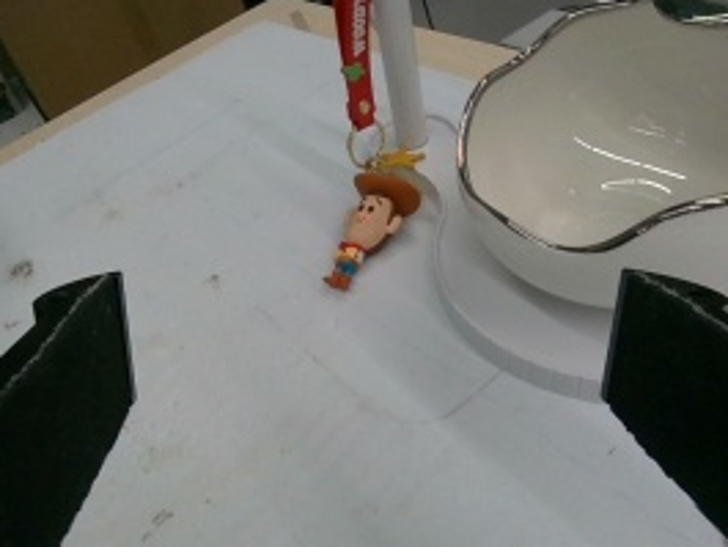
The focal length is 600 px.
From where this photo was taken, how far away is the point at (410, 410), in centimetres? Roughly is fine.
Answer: In this image, the depth of the point at (410, 410) is roughly 26 centimetres.
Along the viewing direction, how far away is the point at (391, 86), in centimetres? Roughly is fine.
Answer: The range from the camera to the point at (391, 86) is 36 centimetres.
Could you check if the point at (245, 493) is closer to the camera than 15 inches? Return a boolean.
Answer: true
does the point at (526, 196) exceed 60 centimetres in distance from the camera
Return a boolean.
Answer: false
